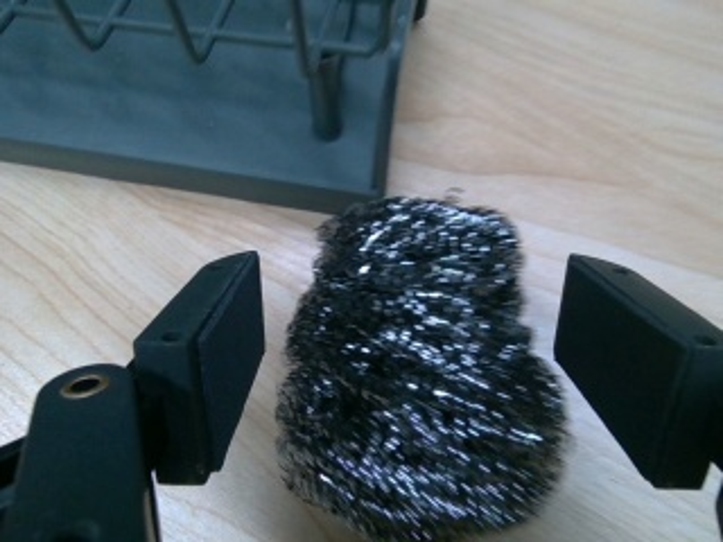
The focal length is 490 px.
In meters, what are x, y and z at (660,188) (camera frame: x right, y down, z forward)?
(0.095, -0.026, 0.153)

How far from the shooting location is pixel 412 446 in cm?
8.3

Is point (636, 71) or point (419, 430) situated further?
point (636, 71)

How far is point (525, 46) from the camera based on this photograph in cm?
18.1

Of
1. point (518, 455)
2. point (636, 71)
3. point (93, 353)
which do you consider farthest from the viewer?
point (636, 71)

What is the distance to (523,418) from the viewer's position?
0.278 ft

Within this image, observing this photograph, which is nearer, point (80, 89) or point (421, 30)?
point (80, 89)

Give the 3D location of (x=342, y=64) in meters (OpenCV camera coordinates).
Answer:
(-0.006, -0.061, 0.144)

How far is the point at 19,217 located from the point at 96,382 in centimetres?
11.4

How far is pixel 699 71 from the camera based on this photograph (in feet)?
0.571

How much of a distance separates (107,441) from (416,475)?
1.93 inches

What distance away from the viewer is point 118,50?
0.493 feet

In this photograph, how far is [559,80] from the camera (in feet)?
0.568

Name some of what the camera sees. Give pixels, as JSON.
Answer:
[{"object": "steel wool scrubber", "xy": [416, 362]}]

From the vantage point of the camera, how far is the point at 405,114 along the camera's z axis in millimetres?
168

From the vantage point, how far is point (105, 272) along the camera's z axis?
144mm

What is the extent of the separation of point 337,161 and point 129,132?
0.063 metres

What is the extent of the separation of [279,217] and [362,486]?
0.290 feet
